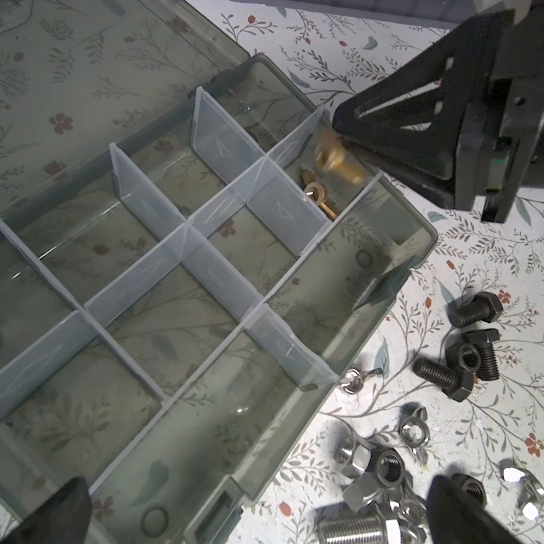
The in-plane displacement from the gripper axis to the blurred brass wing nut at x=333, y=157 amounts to 0.053 m right and 0.065 m up.
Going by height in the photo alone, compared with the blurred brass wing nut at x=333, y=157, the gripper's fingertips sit lower.
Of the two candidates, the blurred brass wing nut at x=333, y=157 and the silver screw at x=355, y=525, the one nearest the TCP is the silver screw.
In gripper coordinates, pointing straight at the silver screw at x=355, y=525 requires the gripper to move down.
